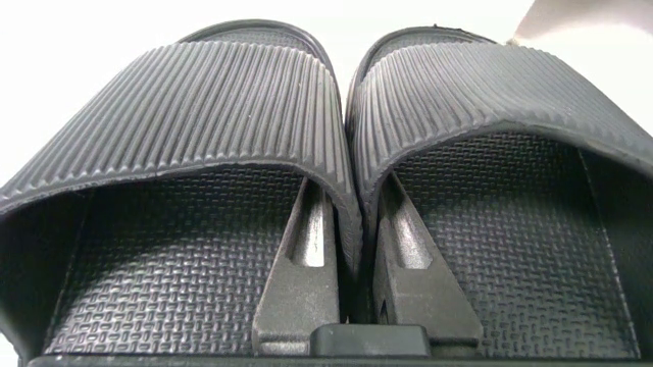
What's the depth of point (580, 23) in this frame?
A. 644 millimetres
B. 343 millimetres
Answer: B. 343 millimetres
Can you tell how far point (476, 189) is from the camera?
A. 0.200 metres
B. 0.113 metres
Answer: B. 0.113 metres
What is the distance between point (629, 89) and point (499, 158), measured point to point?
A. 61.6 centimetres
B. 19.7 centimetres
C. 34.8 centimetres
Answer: C. 34.8 centimetres
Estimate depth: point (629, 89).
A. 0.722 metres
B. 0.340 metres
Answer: B. 0.340 metres
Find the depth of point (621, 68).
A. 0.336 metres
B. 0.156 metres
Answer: A. 0.336 metres
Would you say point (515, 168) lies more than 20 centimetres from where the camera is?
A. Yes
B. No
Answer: B. No
